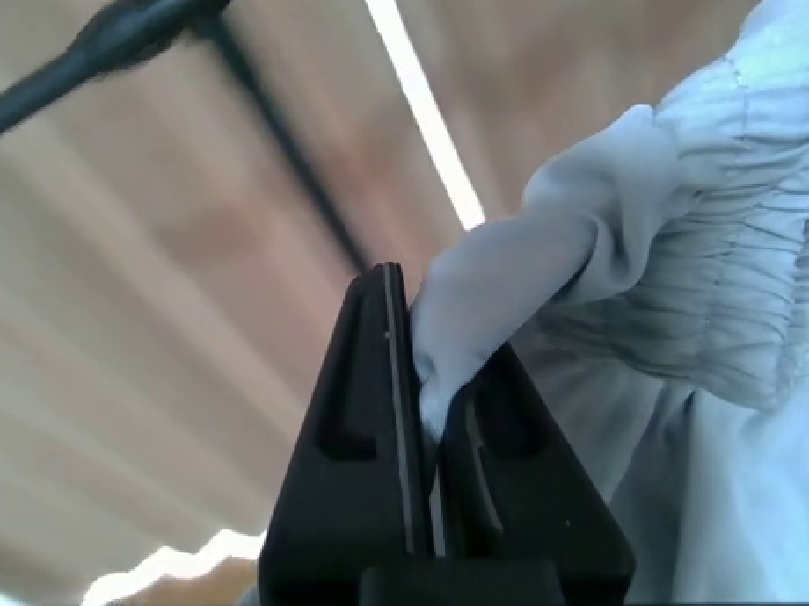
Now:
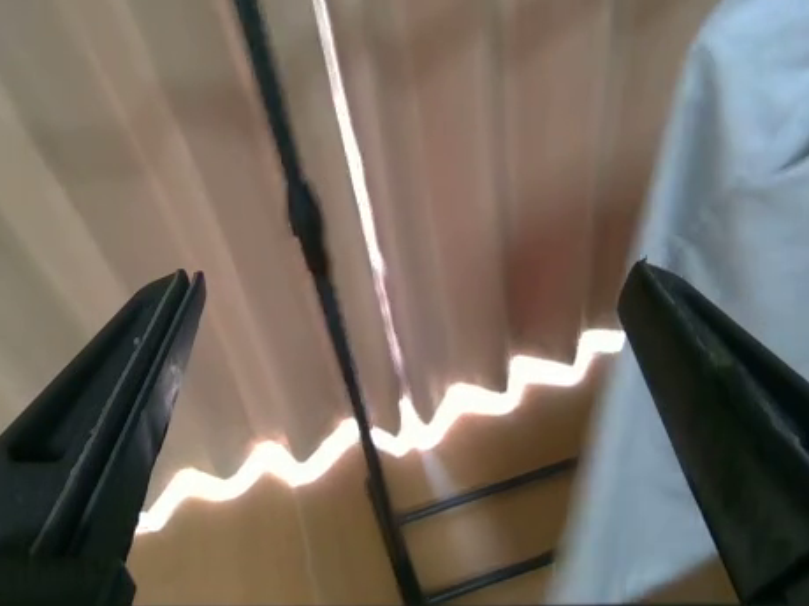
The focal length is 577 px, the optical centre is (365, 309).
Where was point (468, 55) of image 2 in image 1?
[582, 72]
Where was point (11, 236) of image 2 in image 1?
[156, 317]
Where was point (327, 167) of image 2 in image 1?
[437, 216]
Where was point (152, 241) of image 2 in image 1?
[276, 306]
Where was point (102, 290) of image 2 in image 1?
[240, 354]
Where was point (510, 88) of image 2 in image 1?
[641, 96]
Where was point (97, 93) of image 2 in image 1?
[204, 186]
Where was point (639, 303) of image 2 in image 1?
on the gripper
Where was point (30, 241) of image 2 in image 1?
[172, 319]
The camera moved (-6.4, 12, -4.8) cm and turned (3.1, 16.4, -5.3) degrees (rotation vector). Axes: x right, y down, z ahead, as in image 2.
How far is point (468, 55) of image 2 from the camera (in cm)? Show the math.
Match in image 1: (582, 72)
Lens distortion: small
Corrected for the turn = (582, 72) rotated by (-3.1, -16.4, 5.3) degrees = (423, 134)
Shift in y = 134 - 55 = 79 px
Pixels from centre = 134 - 309 = -175 px
Depth = (focal length * move down - pixels from centre * move ahead) / shift = (577 * 12 - (-175) * (-4.8)) / 79 = (6924 - 840) / 79 = 6084 / 79 = 77.0 cm
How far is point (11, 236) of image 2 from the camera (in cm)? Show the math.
Match in image 1: (156, 317)
Lens distortion: small
Corrected for the turn = (156, 317) rotated by (-3.1, -16.4, 5.3) degrees = (-61, 321)
Shift in y = 321 - 236 = 85 px
Pixels from centre = 321 - 309 = 12 px
Depth = (focal length * move down - pixels from centre * move ahead) / shift = (577 * 12 - 12 * (-4.8)) / 85 = (6924 - (-57.6)) / 85 = 6981.6 / 85 = 82.1 cm
